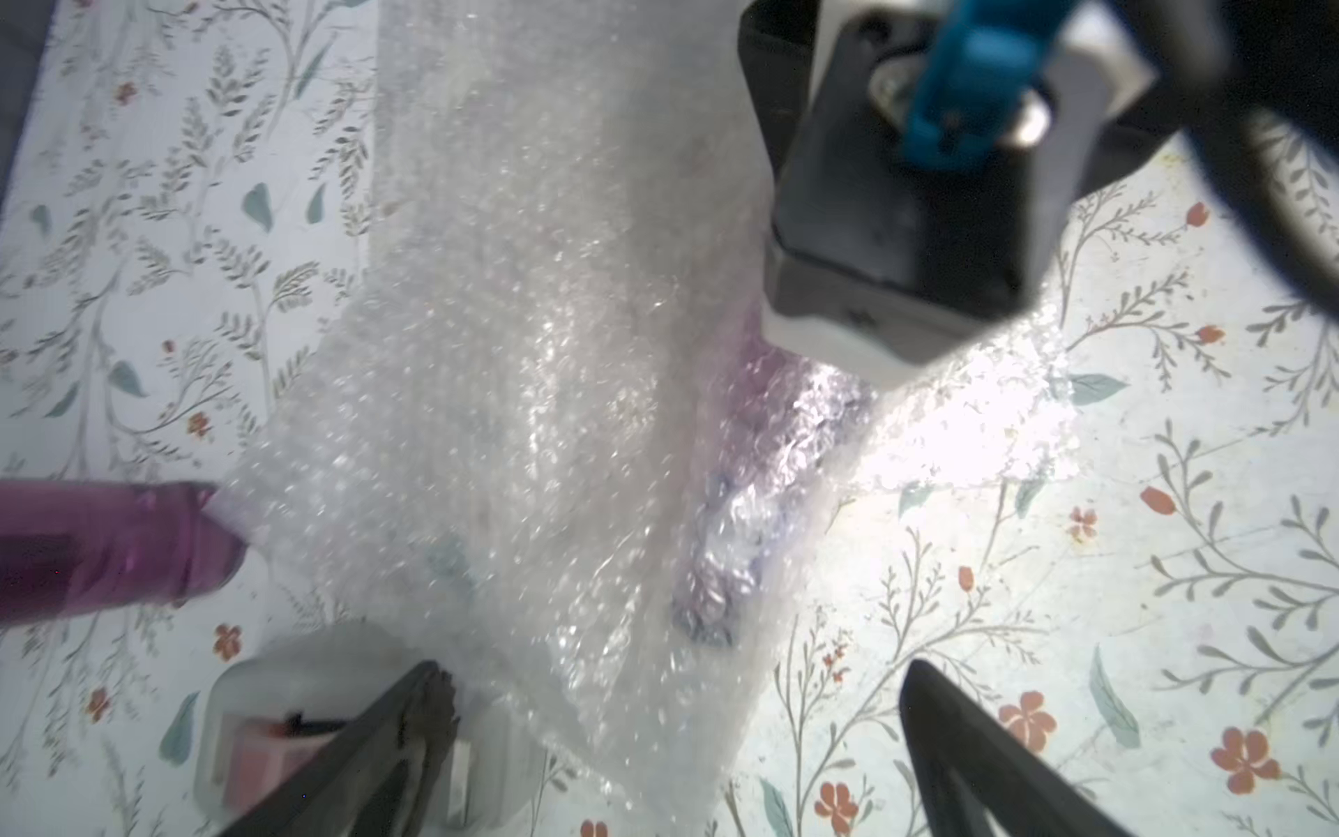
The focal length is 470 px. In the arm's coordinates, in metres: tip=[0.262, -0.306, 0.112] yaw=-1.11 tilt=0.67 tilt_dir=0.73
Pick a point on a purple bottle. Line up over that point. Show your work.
Purple bottle: pixel (118, 538)
Where the gripper would land: (718, 594)
Offset right in the image ≈ -0.250 m
Offset up in the image ≈ 0.020 m
Image right, in the arm's axes = (cos(yaw), sin(yaw)) = (cos(-1.11), sin(-1.11)) = (0.445, -0.896)
Image up, in the arm's axes = (-sin(yaw), cos(yaw)) = (0.896, 0.445)
Move = offset right × image right + offset up × image up = -0.250 × (0.445, -0.896) + 0.020 × (0.896, 0.445) = (-0.093, 0.233) m
New position = tip + move = (0.262, -0.306) + (-0.093, 0.233) = (0.169, -0.073) m
Length of the move = √((-0.093)² + 0.233²) = 0.251 m
Lined up to begin with (within 0.02 m)? 0.251 ≥ 0.02, so no
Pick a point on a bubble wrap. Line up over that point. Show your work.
Bubble wrap: pixel (546, 463)
Where the gripper would land: (718, 594)
Offset right in the image ≈ -0.076 m
Offset up in the image ≈ 0.051 m
Image right, in the arm's axes = (cos(yaw), sin(yaw)) = (cos(-1.11), sin(-1.11)) = (0.445, -0.896)
Image up, in the arm's axes = (-sin(yaw), cos(yaw)) = (0.896, 0.445)
Move = offset right × image right + offset up × image up = -0.076 × (0.445, -0.896) + 0.051 × (0.896, 0.445) = (0.012, 0.091) m
New position = tip + move = (0.262, -0.306) + (0.012, 0.091) = (0.274, -0.215) m
Length of the move = √(0.012² + 0.091²) = 0.092 m
Lined up to begin with (within 0.02 m)? 0.092 ≥ 0.02, so no
